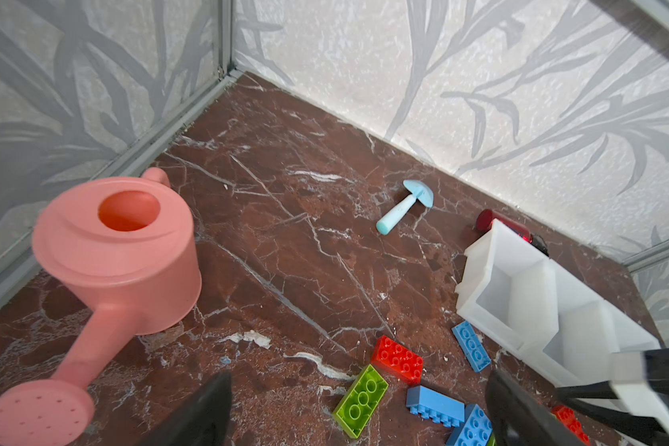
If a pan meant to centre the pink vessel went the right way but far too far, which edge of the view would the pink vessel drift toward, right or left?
right
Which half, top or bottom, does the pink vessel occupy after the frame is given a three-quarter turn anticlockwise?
top
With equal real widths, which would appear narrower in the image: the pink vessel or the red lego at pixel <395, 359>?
the red lego
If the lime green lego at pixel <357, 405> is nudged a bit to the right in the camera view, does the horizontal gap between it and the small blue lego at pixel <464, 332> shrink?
yes
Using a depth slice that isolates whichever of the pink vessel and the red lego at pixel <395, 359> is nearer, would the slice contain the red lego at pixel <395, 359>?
no
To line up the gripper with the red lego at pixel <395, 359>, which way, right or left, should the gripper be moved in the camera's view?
right
